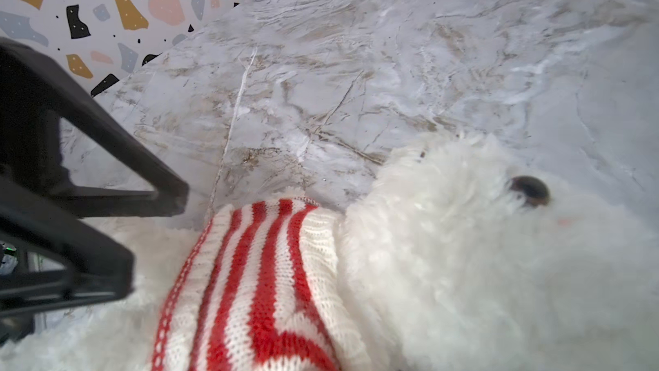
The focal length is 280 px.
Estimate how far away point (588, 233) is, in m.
0.10
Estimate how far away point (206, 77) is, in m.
0.40
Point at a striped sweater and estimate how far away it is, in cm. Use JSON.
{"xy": [259, 346], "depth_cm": 8.9}
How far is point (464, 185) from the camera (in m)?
0.12
